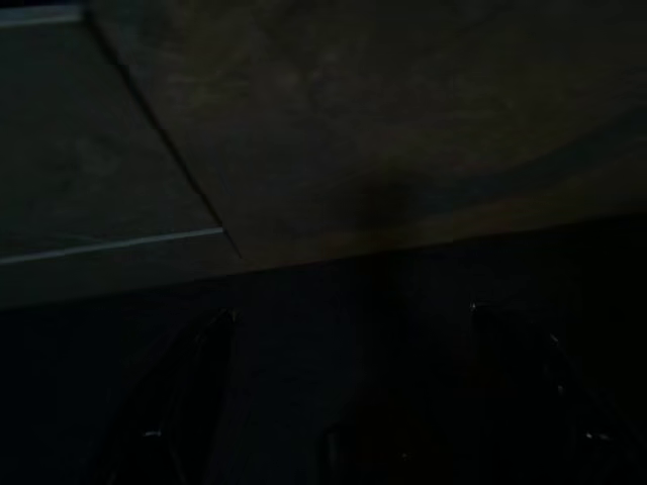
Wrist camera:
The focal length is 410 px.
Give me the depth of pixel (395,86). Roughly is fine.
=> ~19 centimetres.
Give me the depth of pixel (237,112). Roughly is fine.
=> ~19 centimetres.
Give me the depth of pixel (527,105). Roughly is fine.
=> ~23 centimetres.
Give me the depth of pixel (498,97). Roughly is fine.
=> ~22 centimetres.
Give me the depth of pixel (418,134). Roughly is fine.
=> ~25 centimetres.
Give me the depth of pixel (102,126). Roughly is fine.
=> ~19 centimetres.
